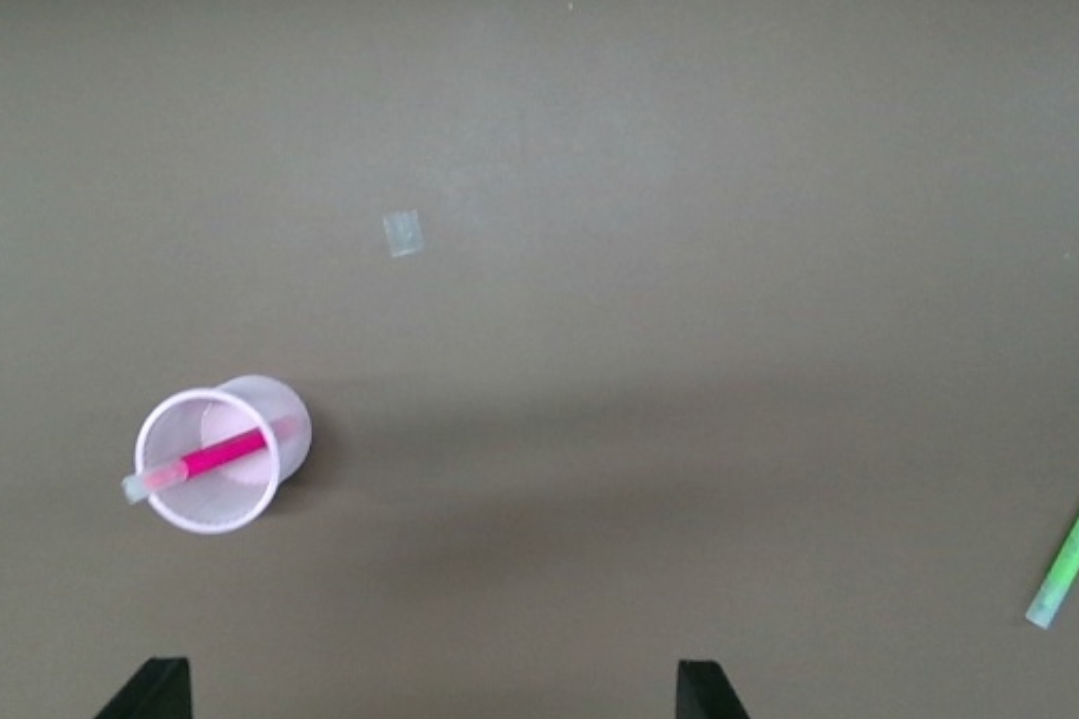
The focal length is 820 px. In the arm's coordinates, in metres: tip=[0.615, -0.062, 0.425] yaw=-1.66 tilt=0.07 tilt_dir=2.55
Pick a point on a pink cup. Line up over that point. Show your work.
Pink cup: at (287, 429)
Where the gripper would land: (497, 363)
Offset right in the image ≈ -0.138 m
Offset up in the image ≈ -0.034 m
Image right, in the arm's axes = (cos(yaw), sin(yaw)) = (cos(-1.66), sin(-1.66)) = (-0.089, -0.996)
Image up, in the arm's axes = (-sin(yaw), cos(yaw)) = (0.996, -0.089)
Move = offset right * image right + offset up * image up = -0.138 * (-0.089, -0.996) + (-0.034) * (0.996, -0.089) = (-0.022, 0.140) m
Target = tip + move = (0.615, -0.062) + (-0.022, 0.140) = (0.593, 0.078) m
Length of the move = sqrt((-0.022)^2 + 0.140^2) = 0.142 m
Already lined up (within 0.02 m)? 0.142 >= 0.02, so no
